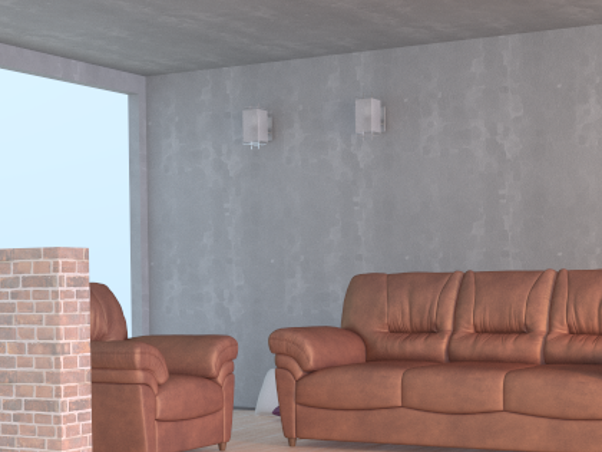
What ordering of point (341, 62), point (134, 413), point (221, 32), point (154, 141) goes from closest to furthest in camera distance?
point (134, 413)
point (221, 32)
point (341, 62)
point (154, 141)

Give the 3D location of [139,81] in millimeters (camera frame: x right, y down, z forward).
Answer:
(-1201, -1071, 9577)

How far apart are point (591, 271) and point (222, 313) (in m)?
3.14

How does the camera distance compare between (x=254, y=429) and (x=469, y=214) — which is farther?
(x=469, y=214)

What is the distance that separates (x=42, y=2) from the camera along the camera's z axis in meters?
7.15

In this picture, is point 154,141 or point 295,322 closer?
point 295,322

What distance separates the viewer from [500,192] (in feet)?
27.0

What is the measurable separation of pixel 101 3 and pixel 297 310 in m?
2.74

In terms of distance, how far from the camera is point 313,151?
29.2 feet

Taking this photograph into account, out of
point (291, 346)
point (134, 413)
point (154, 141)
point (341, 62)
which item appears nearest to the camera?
point (134, 413)

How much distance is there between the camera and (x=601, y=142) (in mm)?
7912

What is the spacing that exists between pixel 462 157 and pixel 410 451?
2.38 metres

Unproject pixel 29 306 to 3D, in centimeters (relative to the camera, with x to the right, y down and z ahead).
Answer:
(-115, 34, 538)

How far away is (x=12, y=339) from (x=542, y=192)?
3.90 metres

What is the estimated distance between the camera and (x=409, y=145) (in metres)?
8.56

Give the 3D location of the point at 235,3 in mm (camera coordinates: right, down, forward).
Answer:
(-366, -1239, 7249)

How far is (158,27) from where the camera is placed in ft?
25.9

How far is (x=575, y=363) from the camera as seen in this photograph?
676 cm

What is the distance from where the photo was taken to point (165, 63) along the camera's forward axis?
912 centimetres

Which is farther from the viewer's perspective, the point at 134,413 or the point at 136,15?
the point at 136,15

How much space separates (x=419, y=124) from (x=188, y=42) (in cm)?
161

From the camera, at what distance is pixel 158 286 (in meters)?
9.52

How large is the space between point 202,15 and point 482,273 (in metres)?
2.21
